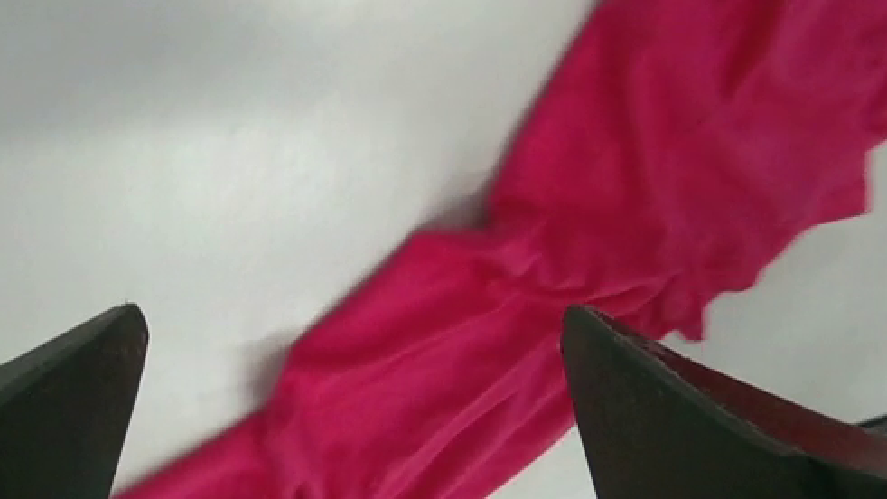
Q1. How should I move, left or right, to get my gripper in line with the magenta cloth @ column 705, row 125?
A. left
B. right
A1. B

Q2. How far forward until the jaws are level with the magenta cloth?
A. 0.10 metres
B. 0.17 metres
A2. B

